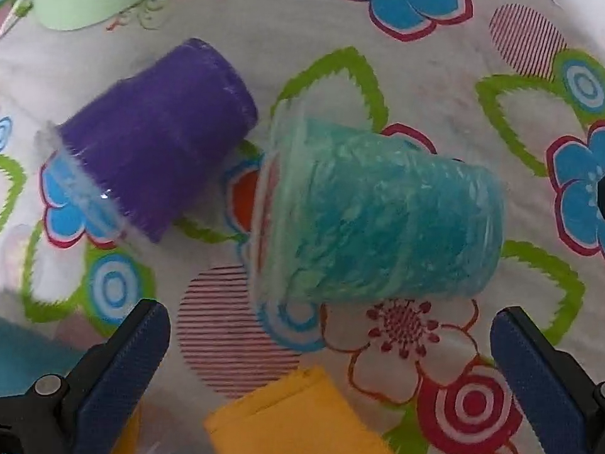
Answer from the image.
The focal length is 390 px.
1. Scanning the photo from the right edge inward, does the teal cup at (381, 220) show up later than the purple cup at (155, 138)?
No
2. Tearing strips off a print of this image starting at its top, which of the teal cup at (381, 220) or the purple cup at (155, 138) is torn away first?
The purple cup
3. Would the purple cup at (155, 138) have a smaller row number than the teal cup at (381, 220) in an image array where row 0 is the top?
Yes
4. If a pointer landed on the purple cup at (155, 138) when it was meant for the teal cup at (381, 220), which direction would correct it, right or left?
Right
